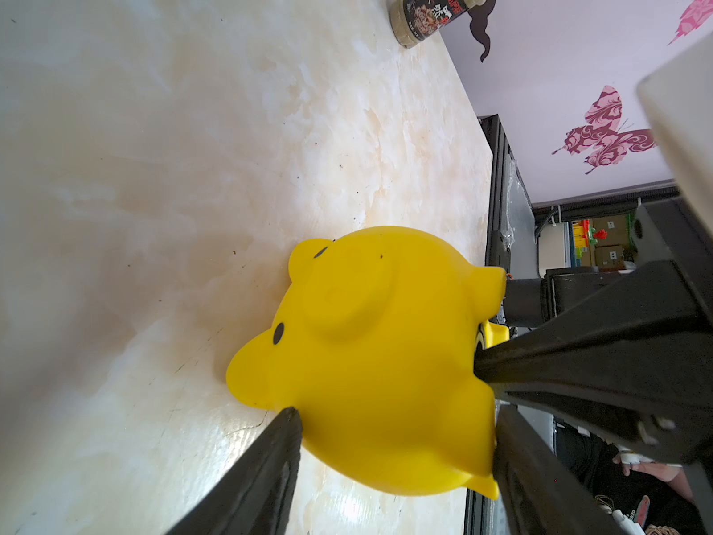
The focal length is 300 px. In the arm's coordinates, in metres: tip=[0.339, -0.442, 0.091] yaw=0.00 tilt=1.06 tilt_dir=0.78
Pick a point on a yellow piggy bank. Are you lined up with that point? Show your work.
Yellow piggy bank: pixel (361, 355)
Spot straight below the gripper: (390, 425)
Gap right in the picture ≈ -0.004 m
Gap up in the picture ≈ 0.020 m
Picture right, in the arm's axes = (cos(yaw), sin(yaw)) = (cos(0.00), sin(0.00)) = (1.000, 0.000)
Picture up, in the arm's axes = (-sin(yaw), cos(yaw)) = (0.000, 1.000)
Move = gap right * picture right + gap up * picture up = -0.004 * (1.000, 0.000) + 0.020 * (0.000, 1.000) = (-0.004, 0.020) m
Goal = tip + move = (0.339, -0.442) + (-0.004, 0.020) = (0.335, -0.422) m
Distance to move = sqrt((-0.004)^2 + 0.020^2) = 0.02040 m
Lined up (within 0.02 m)? 0.02040 >= 0.02, so no
